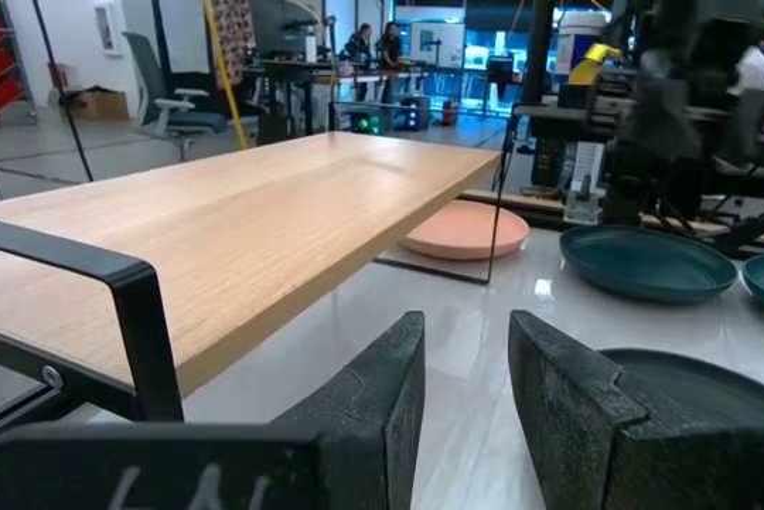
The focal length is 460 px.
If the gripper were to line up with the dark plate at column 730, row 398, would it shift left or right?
Right for the dark plate at column 730, row 398.
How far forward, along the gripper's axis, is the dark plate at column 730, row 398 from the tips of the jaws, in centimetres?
Something like 17.7 cm.
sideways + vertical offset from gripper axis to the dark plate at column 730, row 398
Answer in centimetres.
Go 20.9 cm right and 15.0 cm down.
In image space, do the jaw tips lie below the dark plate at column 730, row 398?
No.
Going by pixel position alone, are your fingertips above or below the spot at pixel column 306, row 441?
In the picture, the fingertips are above the spot at pixel column 306, row 441.
